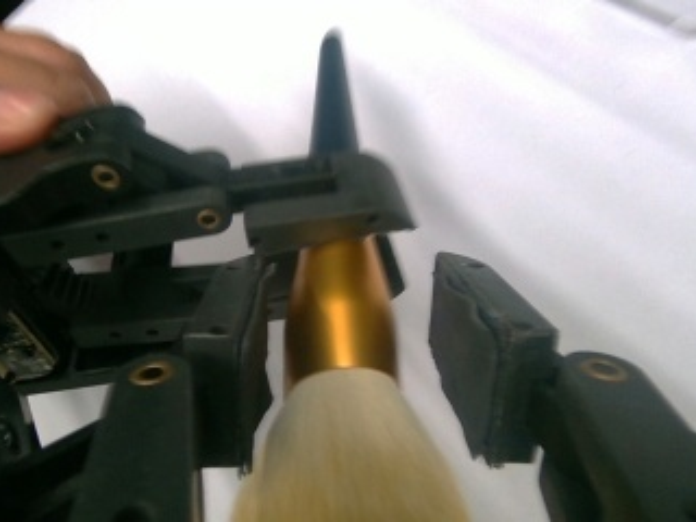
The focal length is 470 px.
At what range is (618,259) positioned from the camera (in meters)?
0.15

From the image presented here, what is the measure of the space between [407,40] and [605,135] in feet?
0.30

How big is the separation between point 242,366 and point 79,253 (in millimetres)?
56

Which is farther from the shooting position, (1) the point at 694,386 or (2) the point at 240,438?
(1) the point at 694,386

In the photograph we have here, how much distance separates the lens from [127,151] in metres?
0.09

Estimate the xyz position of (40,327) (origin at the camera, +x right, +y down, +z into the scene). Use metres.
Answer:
(-0.080, 0.017, 0.117)

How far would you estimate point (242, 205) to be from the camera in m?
0.09

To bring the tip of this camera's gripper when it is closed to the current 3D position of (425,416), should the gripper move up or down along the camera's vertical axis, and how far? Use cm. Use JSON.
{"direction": "down", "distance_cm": 4.3}

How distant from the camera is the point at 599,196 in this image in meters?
0.16

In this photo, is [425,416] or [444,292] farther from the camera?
[425,416]

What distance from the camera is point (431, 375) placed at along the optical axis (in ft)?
0.52

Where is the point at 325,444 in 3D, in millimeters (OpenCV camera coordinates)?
(-4, 28, 71)

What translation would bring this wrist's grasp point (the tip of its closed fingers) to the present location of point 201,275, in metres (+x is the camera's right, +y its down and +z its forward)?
(-0.043, -0.002, 0.024)

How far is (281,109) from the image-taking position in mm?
218

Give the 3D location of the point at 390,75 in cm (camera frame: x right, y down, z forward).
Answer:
(1.8, -8.1, 20.6)

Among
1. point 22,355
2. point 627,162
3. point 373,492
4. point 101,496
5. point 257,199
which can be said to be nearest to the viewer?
point 101,496

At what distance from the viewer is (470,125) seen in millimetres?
187

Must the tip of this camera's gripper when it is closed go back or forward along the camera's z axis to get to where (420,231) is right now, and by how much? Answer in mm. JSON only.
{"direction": "forward", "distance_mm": 64}

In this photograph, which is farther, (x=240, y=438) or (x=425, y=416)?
(x=425, y=416)

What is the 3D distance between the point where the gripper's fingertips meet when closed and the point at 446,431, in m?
0.07

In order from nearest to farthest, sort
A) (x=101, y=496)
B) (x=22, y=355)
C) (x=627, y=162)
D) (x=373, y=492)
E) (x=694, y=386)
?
(x=101, y=496)
(x=373, y=492)
(x=22, y=355)
(x=694, y=386)
(x=627, y=162)

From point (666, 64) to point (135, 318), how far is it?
0.19 metres

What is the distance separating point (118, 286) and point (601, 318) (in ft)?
0.47

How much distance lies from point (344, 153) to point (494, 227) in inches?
3.62

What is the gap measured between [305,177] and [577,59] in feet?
0.48

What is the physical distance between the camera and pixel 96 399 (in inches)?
7.63

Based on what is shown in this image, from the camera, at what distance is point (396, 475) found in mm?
68
